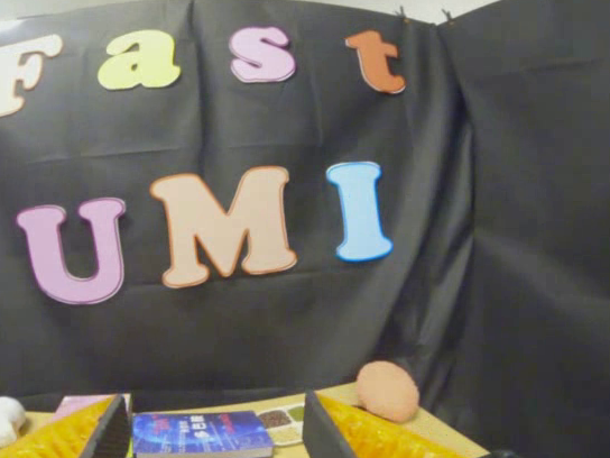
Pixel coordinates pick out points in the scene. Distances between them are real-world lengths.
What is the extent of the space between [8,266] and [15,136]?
1.408 feet

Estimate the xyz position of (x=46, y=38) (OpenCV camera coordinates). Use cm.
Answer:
(-74.5, -72.5, 79.2)

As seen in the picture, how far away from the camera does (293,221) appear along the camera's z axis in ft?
3.247

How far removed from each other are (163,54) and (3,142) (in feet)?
1.785

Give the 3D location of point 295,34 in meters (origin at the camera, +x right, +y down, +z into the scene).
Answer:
(0.007, -0.712, 1.027)

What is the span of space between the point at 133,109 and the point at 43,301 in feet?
2.147

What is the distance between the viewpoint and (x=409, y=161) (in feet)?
3.603

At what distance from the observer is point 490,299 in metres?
1.002

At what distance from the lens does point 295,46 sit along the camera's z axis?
1023 millimetres

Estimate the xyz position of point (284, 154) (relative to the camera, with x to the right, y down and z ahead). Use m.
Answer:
(-0.051, -0.234, 0.990)

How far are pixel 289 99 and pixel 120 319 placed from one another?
84.2 cm

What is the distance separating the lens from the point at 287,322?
0.965 metres

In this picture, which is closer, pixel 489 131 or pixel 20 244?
pixel 20 244

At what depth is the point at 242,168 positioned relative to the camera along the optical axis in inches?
37.51

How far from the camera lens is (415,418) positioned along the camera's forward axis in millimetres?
676

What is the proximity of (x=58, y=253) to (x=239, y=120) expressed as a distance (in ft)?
2.095

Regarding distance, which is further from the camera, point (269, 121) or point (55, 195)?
point (269, 121)

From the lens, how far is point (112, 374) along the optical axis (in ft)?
2.689

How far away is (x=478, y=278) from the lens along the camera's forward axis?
1.056 meters

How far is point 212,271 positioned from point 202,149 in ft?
1.209
